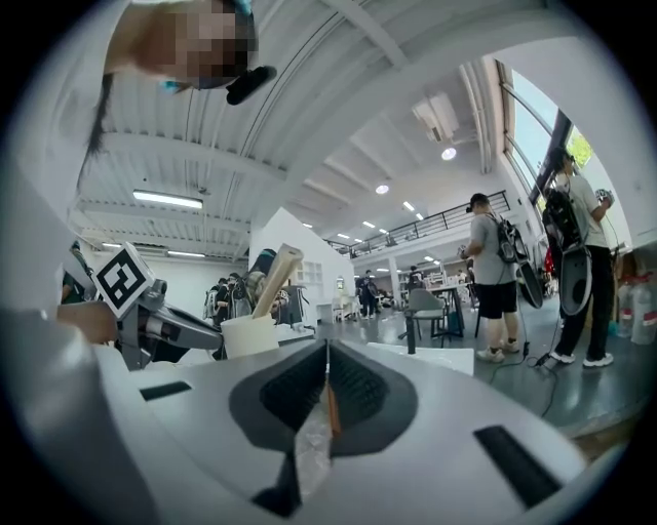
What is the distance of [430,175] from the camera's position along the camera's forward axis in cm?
570.5

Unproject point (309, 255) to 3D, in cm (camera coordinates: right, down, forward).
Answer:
(-66.5, -26.5, 469.1)

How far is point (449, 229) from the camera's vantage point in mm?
5100

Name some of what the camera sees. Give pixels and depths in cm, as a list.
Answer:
- mug (249, 335): 19.5 cm

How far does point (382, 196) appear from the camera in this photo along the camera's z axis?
7485mm

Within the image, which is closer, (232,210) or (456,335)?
(456,335)

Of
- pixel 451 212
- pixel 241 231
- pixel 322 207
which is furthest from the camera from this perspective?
pixel 322 207

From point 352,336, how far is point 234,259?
15.167ft

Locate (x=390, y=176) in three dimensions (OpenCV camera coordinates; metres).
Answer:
(2.899, -4.291, 6.696)

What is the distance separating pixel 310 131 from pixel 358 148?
5.046m

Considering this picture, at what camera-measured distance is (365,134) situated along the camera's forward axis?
15.025 ft

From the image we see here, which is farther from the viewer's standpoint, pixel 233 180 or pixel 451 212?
pixel 451 212

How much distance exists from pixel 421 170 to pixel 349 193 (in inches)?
149.26

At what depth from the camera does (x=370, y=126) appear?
4.230 m

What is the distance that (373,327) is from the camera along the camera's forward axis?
3.370 metres

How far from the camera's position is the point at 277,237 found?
402.6 centimetres

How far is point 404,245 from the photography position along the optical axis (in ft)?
20.939

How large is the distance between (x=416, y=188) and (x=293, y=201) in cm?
621.8
